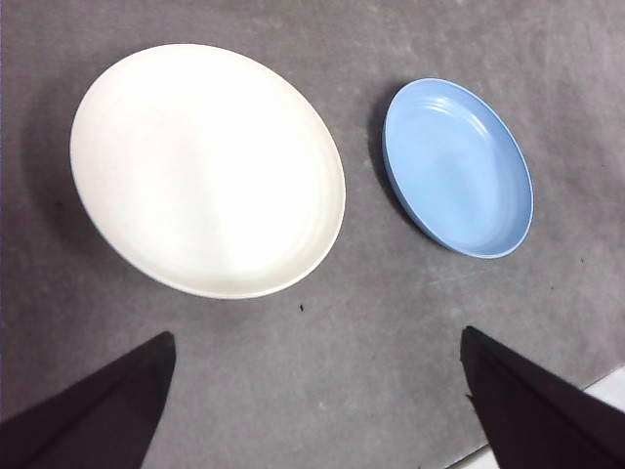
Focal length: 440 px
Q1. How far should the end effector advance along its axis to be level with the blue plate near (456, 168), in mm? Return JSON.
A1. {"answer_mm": 373}

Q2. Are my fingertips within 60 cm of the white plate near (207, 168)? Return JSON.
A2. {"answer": true}

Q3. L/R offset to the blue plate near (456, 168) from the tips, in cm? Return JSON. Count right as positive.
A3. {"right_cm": 14.8}

